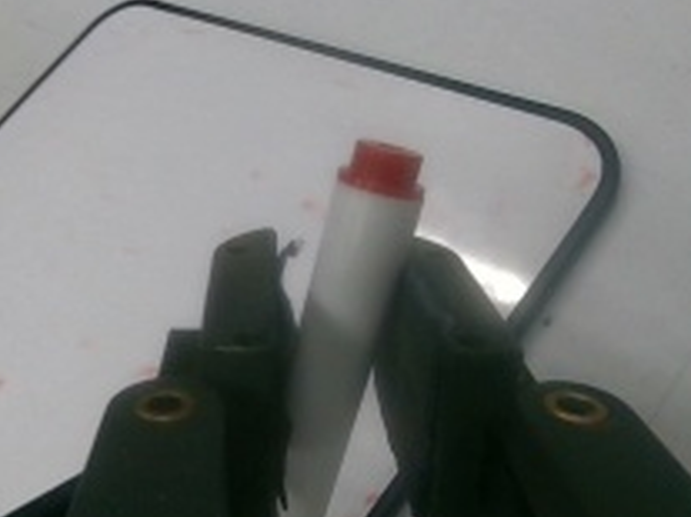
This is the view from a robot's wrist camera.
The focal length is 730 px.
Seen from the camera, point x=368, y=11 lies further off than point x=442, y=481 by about 0.147 m.
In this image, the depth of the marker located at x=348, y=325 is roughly 0.091 m.
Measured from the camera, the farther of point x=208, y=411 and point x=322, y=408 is point x=322, y=408.
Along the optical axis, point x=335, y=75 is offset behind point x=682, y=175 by 0.048 m.
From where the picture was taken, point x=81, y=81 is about 0.253 m away.
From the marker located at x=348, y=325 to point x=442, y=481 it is 0.023 m.
